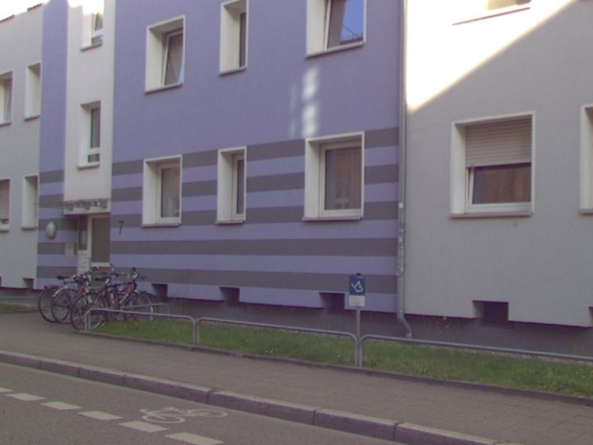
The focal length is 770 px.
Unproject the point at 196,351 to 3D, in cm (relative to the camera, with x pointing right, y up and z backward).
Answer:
(-145, -183, -1127)

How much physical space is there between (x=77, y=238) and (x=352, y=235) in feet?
29.2

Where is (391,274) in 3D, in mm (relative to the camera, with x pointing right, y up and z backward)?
(1456, -771, -11774)

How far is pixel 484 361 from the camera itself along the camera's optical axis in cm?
928

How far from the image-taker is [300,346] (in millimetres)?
10506

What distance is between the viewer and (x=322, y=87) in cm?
1292

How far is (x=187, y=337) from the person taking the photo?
12.1 meters

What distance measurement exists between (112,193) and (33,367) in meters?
6.70

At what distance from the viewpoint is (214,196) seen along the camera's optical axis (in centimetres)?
1467

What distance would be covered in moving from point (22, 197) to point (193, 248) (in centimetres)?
689

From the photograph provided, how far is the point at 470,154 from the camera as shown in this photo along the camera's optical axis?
11.3 m

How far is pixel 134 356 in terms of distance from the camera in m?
10.9

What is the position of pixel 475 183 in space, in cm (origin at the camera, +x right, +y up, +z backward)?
(264, 56, -1132)

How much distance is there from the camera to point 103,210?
17.3 meters

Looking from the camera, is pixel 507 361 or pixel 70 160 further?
pixel 70 160

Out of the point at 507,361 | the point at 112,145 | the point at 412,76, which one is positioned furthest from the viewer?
the point at 112,145

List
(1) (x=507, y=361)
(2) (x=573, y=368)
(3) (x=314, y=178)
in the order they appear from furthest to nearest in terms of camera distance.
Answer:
(3) (x=314, y=178) → (1) (x=507, y=361) → (2) (x=573, y=368)

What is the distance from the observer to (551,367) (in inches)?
342

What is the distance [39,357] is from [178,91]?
21.3 ft

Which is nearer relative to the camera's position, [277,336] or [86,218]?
[277,336]

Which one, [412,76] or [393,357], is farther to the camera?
[412,76]

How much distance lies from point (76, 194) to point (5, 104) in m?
5.01

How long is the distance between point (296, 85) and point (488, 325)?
5188mm
